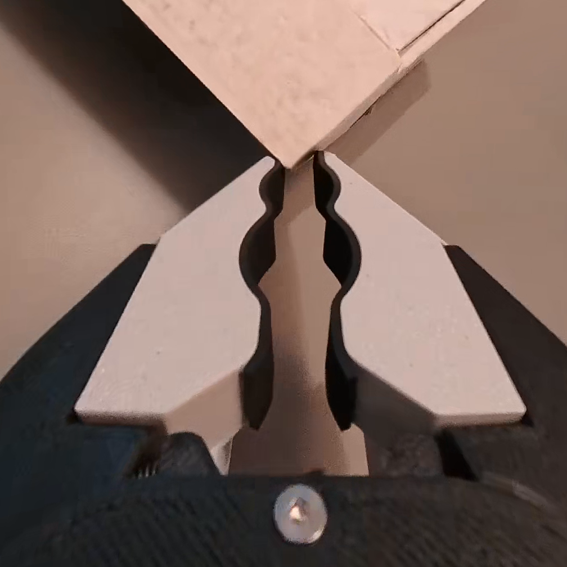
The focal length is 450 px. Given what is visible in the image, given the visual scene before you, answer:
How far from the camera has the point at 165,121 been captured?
161mm

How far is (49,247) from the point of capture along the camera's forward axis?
138mm

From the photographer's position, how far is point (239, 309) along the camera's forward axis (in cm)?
8.2

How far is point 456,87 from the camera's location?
232 millimetres

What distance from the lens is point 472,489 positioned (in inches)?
2.23

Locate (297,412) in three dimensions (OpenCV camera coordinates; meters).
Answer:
(0.005, 0.039, 0.157)

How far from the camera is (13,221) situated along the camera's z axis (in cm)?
13.6

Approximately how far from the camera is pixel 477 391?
0.07m

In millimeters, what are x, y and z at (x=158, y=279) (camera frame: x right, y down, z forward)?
(-23, -2, 88)

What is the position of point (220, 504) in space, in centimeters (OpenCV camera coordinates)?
(-0.7, 2.3, 5.6)

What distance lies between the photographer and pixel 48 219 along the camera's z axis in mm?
139

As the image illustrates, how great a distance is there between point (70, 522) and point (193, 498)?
0.01 m

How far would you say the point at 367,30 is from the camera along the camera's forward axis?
12.8cm
